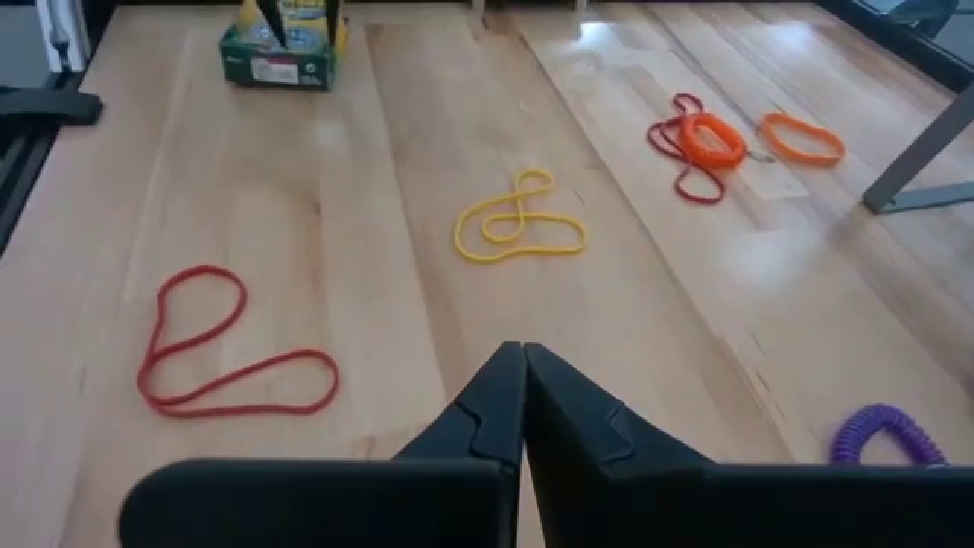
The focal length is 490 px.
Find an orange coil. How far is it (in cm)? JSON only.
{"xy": [819, 134], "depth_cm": 38.0}
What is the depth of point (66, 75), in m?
0.336
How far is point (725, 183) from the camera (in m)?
0.331
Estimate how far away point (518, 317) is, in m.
0.244
